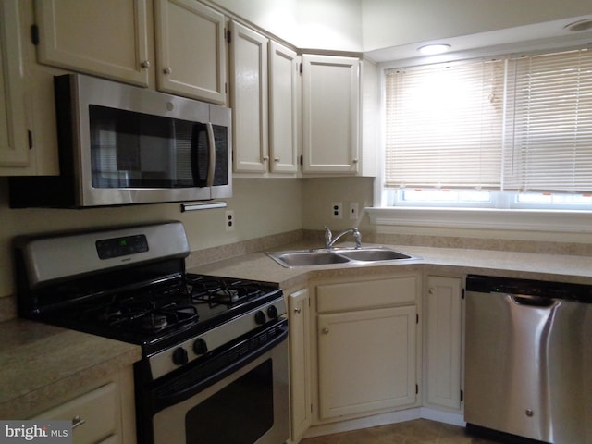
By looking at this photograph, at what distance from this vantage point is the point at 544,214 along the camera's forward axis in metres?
2.44

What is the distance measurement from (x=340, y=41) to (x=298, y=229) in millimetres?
1290

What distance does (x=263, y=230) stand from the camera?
108 inches

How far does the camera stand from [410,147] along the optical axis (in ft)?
9.46

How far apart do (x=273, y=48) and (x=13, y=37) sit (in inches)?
53.3

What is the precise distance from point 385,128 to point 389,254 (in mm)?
904

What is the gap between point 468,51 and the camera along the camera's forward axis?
2654mm

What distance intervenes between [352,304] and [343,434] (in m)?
0.72

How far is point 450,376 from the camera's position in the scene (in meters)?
2.25

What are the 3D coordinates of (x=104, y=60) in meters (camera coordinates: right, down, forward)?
(-0.63, -0.53, 1.41)

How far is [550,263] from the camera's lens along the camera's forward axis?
7.19 ft

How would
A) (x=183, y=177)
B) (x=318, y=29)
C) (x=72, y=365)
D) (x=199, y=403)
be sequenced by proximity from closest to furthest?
1. (x=72, y=365)
2. (x=199, y=403)
3. (x=183, y=177)
4. (x=318, y=29)

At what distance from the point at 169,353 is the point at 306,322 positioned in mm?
954

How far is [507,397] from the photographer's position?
6.88ft

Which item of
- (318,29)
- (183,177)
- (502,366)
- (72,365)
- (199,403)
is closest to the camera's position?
(72,365)

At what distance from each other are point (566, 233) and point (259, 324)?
1.87 m

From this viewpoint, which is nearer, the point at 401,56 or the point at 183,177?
the point at 183,177

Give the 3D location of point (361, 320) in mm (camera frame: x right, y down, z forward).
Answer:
(334, 505, 2199)

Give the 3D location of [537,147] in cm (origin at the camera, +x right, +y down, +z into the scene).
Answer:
(143, -44, 253)

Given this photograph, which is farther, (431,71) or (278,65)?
(431,71)

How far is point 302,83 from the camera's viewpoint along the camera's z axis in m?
2.54

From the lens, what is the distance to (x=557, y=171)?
2484mm
